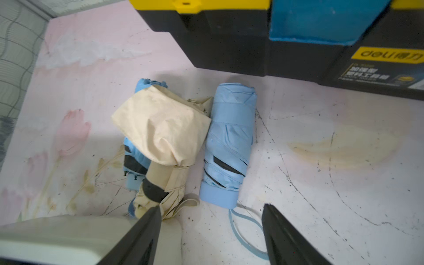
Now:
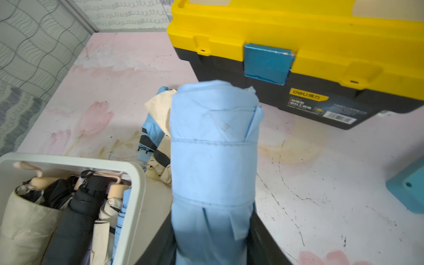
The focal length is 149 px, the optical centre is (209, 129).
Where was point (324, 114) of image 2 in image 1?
[412, 85]
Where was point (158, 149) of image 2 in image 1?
[147, 178]
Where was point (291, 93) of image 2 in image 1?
[355, 56]
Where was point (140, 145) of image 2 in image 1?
[125, 169]
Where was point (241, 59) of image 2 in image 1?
[265, 6]
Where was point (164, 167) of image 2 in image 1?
[158, 203]
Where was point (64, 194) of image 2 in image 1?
hidden
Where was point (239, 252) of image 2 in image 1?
moved
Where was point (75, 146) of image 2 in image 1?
[56, 172]
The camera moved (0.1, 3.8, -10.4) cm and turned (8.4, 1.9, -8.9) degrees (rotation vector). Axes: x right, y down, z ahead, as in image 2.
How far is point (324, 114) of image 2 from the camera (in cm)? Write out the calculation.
Match in image 1: (412, 85)
Lens distortion: small
Without the rotation = (412, 85) rotated by (-8.4, -1.9, 8.9) degrees = (398, 138)
Parallax in x = 398 − 324 = 74 px
Pixels from centre = 398 − 209 = 189 px
Depth = (focal length × move right − pixels from centre × move ahead) / parallax = (149 × 0.1 − 189 × (-10.4)) / 74 = (14.9 − (-1965.6)) / 74 = 1980.5 / 74 = 26.8 cm
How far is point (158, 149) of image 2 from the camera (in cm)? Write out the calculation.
Match in image 1: (147, 178)
Lens distortion: small
Without the rotation = (147, 178) rotated by (-8.4, -1.9, 8.9) degrees = (128, 193)
Parallax in y = 193 − 149 = 44 px
Pixels from centre = 193 − 129 = 64 px
Depth = (focal length × move down − pixels from centre × move ahead) / parallax = (149 × 3.8 − 64 × (-10.4)) / 44 = (566.2 − (-665.6)) / 44 = 1231.8 / 44 = 28.0 cm
